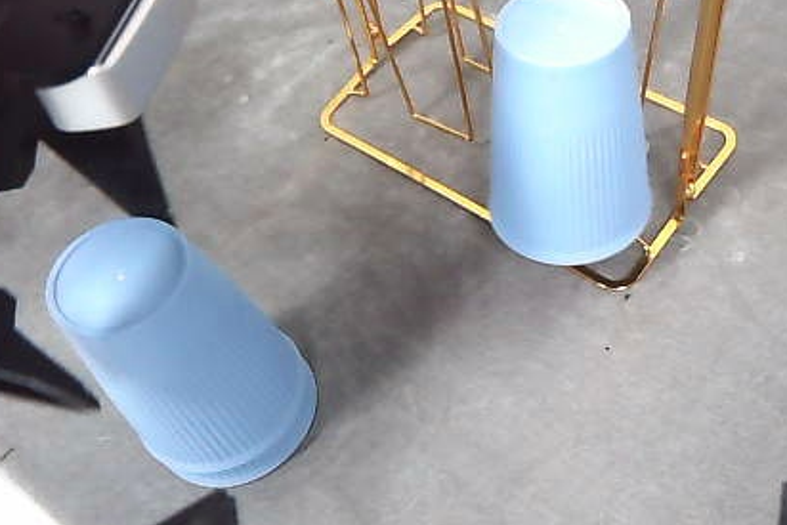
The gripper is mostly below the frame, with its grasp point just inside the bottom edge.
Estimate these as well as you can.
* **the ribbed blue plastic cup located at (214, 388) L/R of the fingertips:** Left.
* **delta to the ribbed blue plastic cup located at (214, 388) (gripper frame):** Left by 12.4 cm; down by 9.1 cm; forward by 22.4 cm.
